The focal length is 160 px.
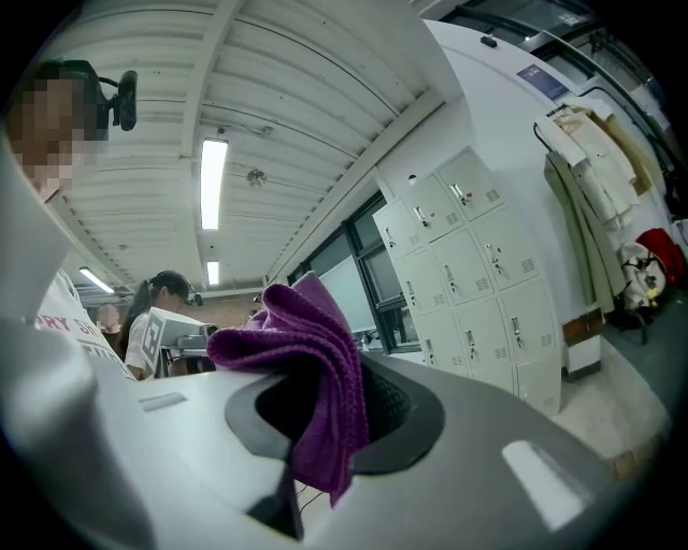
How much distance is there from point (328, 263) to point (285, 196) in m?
1.53

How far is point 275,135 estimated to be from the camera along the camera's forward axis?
1.30 meters

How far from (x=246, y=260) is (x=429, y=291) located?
369.8cm

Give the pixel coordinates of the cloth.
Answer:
(342, 389)

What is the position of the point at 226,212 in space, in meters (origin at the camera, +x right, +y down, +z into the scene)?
(-1.681, -0.869, 1.984)

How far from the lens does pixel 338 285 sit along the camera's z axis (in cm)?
298.4

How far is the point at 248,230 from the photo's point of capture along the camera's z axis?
255.0cm

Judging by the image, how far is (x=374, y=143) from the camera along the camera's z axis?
1.69 metres

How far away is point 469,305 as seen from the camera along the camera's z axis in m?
0.86

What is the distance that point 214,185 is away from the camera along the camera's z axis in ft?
3.98

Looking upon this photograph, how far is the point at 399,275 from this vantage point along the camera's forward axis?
1222 mm

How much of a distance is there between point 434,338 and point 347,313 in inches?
74.83

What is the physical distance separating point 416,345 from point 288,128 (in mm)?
2976

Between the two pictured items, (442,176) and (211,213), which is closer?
(442,176)

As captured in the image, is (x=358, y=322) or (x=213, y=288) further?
(x=213, y=288)

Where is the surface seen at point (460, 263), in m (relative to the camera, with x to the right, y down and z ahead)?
(0.751, -0.053, 0.898)

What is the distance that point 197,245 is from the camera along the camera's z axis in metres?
2.17
